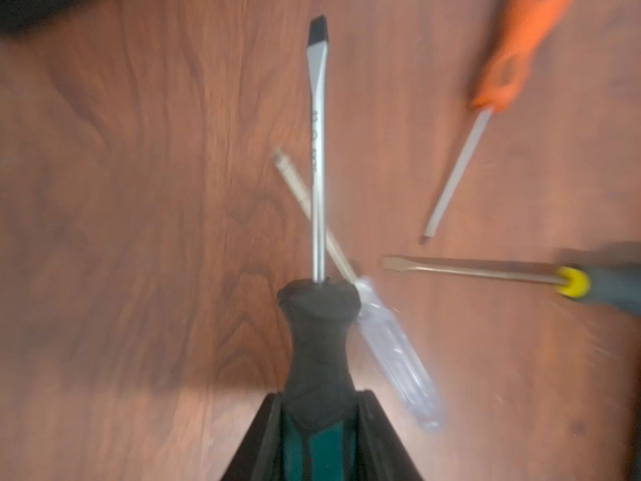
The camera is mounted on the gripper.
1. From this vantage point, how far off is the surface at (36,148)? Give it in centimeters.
12.7 centimeters.
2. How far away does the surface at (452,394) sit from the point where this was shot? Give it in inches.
5.7 inches.
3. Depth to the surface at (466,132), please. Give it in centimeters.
14.8 centimeters.
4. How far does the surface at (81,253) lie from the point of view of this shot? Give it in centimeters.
12.7 centimeters.
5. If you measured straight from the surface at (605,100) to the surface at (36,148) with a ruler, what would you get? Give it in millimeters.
303 millimeters.
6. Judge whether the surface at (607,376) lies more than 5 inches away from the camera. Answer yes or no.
Yes.
